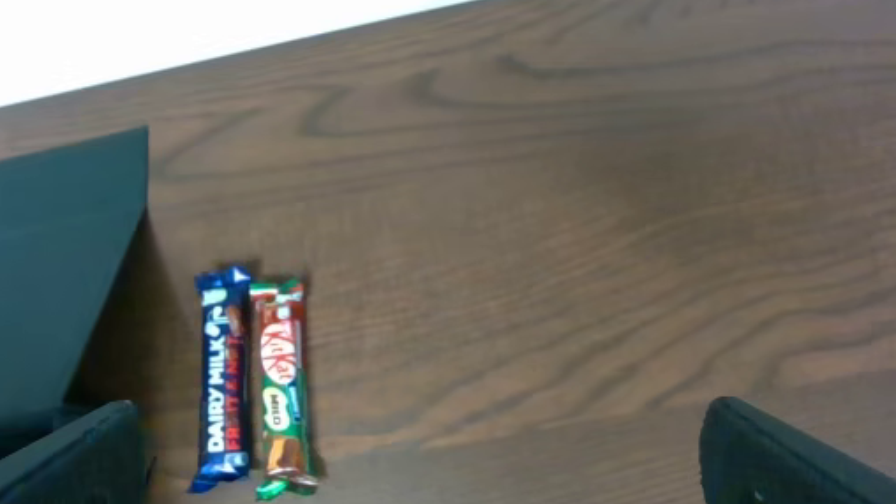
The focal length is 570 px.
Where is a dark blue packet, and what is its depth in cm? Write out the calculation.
Location: (221, 284)
Edge pixels: (219, 481), (226, 268)
Apparent size = √((226 − 219)² + (481 − 268)²) = 213 px
Physical size ≈ 14.1 cm
Depth = focal length × physical size ÷ apparent size = 570 × 14.1 ÷ 213 = 37.7 cm
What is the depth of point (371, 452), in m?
0.367
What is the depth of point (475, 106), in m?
0.453
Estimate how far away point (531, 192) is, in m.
0.418
